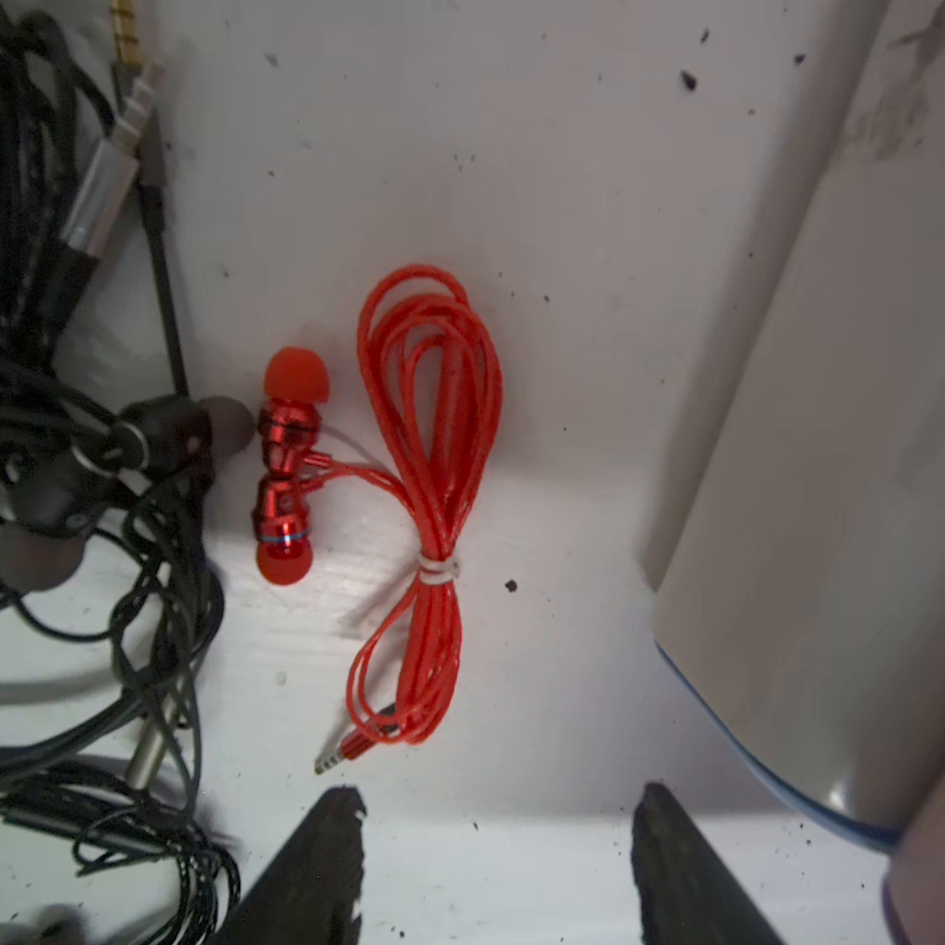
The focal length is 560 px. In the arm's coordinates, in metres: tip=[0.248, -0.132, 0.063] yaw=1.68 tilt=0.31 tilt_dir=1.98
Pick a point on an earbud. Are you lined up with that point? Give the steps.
Earbud: at (295, 377)
Where the gripper would land: (442, 642)
Offset right in the picture ~ -0.026 m
Offset up in the picture ~ 0.061 m
Picture right, in the arm's axes = (cos(yaw), sin(yaw)) = (cos(1.68), sin(1.68)) = (-0.109, 0.994)
Picture up, in the arm's axes = (-sin(yaw), cos(yaw)) = (-0.994, -0.109)
Move = offset right * picture right + offset up * picture up = -0.026 * (-0.109, 0.994) + 0.061 * (-0.994, -0.109) = (-0.058, -0.032) m
Goal = tip + move = (0.248, -0.132) + (-0.058, -0.032) = (0.190, -0.164) m
Distance to move = sqrt((-0.058)**2 + (-0.032)**2) = 0.066 m
Lined up (within 0.02 m)? 0.066 >= 0.02, so no
